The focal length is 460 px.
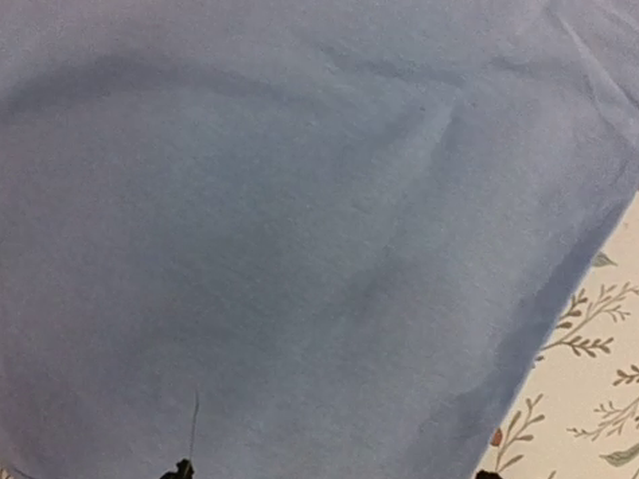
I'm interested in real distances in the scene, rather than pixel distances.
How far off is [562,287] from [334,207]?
110 mm

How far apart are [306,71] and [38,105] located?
143 mm

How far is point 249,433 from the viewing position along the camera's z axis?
7.56 inches

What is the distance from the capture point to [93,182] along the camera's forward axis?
7.95 inches

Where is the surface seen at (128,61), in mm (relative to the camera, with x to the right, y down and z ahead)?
(-95, -89, 204)

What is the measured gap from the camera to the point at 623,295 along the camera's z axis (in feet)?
0.608

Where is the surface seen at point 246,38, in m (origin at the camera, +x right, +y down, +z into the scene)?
(-0.034, -0.095, 0.201)

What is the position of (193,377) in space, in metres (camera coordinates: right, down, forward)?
(-0.057, 0.061, 0.195)

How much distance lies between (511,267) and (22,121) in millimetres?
256

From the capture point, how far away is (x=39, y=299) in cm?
20.1

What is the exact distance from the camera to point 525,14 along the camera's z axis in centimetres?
19.3

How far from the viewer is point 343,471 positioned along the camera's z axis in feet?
0.620

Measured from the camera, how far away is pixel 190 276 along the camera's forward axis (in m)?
0.197

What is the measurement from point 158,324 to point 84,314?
40 millimetres

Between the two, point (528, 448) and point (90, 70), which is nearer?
point (528, 448)

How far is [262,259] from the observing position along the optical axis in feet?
0.640

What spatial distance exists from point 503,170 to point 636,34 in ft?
0.395

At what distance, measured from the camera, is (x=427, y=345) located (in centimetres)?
19.0
